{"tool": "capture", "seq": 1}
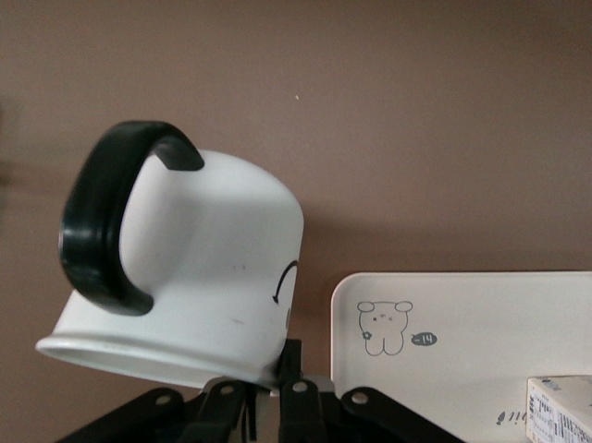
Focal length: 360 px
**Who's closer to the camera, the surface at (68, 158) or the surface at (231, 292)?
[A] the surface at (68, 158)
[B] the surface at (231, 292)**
B

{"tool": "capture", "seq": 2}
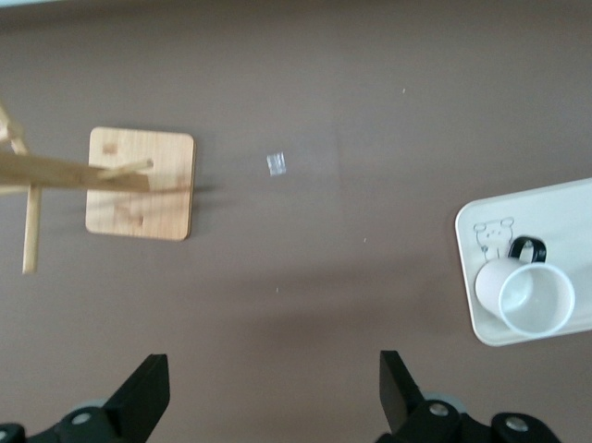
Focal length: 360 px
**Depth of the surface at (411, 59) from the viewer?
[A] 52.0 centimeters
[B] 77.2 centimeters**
A

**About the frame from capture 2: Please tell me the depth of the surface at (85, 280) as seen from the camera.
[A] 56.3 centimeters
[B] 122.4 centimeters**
A

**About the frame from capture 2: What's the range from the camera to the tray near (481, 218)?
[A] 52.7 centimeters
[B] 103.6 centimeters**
A

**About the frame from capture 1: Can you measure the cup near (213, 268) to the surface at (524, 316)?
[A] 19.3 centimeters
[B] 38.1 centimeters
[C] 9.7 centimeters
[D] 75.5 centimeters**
B

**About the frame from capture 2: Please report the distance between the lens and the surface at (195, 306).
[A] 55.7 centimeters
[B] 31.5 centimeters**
A

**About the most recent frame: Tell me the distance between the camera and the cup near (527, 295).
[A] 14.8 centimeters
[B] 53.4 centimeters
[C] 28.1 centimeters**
B

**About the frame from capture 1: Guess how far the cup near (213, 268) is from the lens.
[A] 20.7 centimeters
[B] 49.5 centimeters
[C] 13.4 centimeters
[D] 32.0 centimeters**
C

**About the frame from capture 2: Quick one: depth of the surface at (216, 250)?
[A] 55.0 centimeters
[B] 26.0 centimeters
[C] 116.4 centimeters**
A

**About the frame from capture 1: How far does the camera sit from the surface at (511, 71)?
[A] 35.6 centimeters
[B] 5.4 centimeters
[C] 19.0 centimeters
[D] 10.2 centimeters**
A

